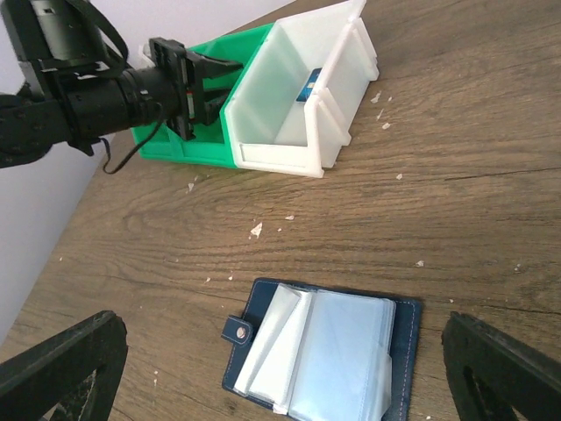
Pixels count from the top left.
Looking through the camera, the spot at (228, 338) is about 309 millimeters away.
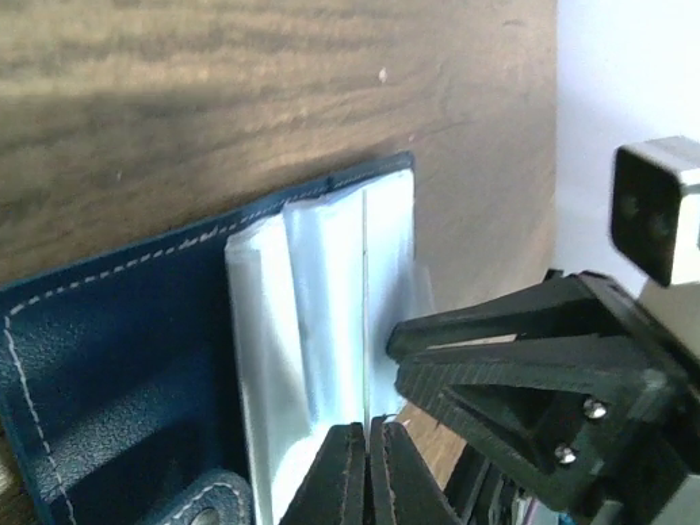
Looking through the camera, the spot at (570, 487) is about 180 millimeters away.
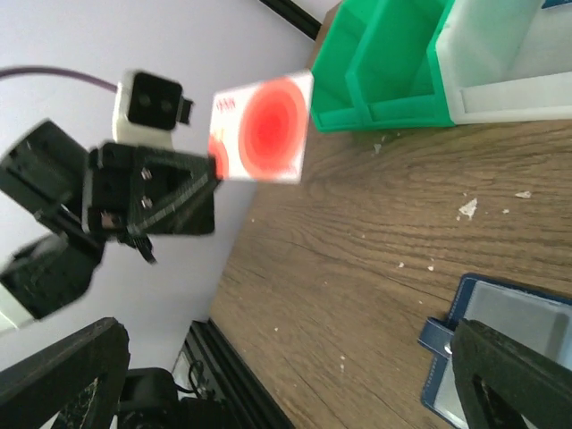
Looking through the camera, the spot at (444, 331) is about 249 millimeters away.
